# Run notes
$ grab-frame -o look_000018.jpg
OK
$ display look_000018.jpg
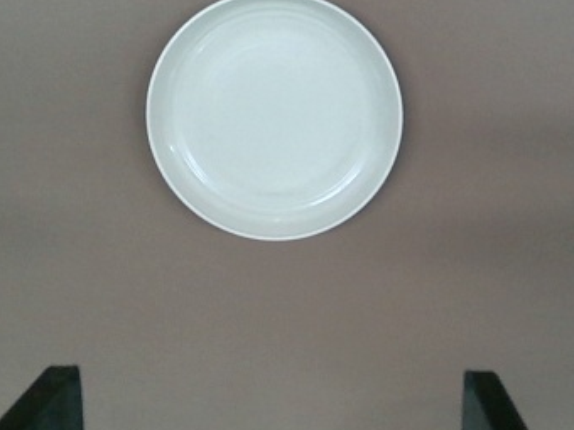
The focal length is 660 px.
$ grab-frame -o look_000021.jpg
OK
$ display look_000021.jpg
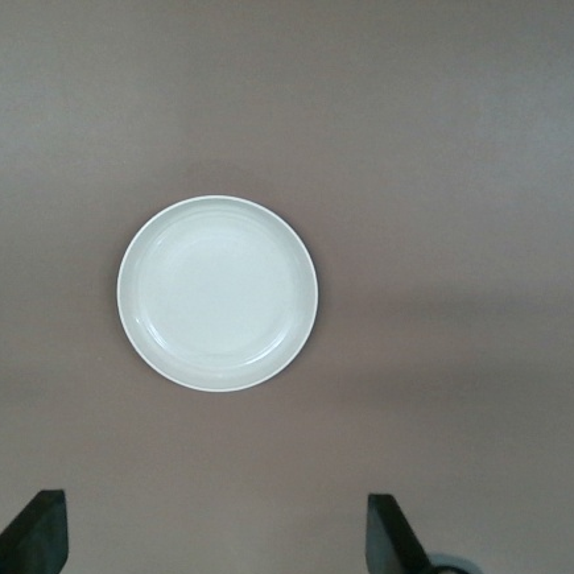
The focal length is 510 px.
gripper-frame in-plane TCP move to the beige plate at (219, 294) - 2.2 cm to the left, 4.2 cm up
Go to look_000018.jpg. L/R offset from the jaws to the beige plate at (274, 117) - 2.4 cm to the left
